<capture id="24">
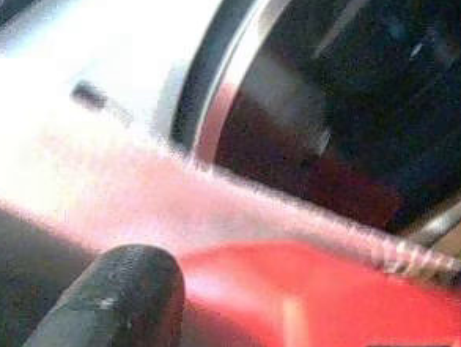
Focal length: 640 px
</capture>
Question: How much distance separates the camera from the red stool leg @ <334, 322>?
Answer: Approximately 329mm.

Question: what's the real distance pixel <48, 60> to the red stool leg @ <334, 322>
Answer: Approximately 189mm.

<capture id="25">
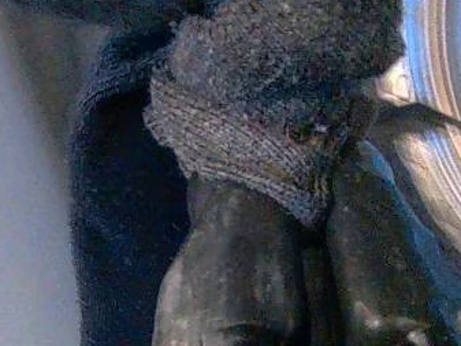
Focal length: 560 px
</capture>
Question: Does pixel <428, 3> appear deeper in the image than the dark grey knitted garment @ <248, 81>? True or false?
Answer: True.

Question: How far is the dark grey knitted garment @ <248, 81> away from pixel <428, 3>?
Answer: Approximately 487mm.

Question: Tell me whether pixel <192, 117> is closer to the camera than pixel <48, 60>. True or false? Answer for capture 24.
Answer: False.

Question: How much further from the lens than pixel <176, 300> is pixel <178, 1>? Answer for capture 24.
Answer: Approximately 158mm.

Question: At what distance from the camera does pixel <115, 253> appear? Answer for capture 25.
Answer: Approximately 109mm.

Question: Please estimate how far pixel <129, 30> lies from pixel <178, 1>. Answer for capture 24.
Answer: Approximately 22mm.

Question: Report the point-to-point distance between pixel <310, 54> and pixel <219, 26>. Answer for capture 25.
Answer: Approximately 11mm.

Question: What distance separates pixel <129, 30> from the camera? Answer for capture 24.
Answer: Approximately 251mm.

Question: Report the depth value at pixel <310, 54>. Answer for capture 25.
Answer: Approximately 66mm.

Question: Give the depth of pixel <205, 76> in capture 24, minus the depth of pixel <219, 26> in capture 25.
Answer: 222mm.

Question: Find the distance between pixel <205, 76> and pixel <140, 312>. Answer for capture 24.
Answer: Approximately 217mm.

